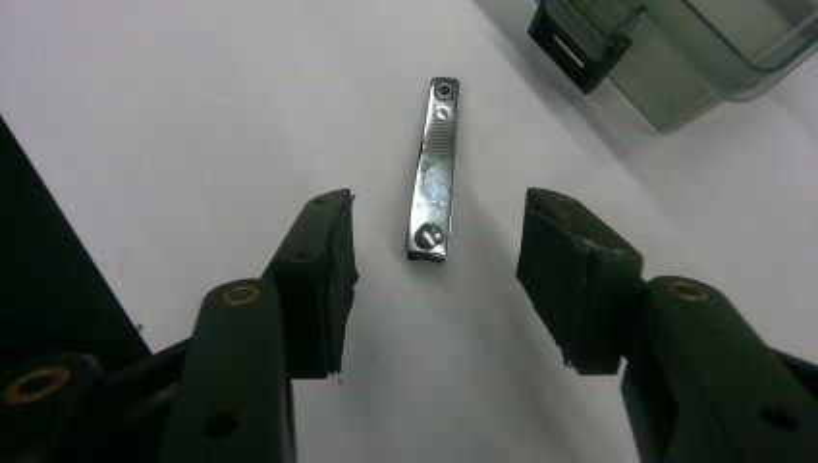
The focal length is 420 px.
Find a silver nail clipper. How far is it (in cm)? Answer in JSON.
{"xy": [431, 174], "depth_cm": 12.2}
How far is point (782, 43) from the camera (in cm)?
12.4
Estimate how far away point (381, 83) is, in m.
0.135
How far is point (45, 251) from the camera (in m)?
0.140
